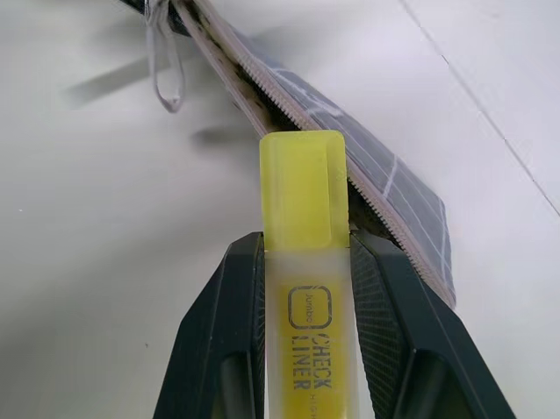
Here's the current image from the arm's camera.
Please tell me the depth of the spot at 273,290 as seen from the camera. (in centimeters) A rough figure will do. 9 cm
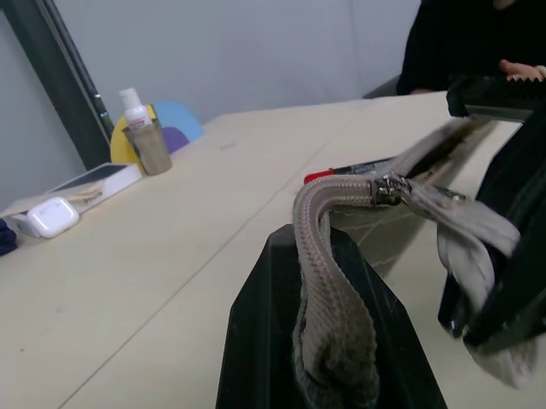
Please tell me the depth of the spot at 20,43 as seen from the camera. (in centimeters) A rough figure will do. 74 cm
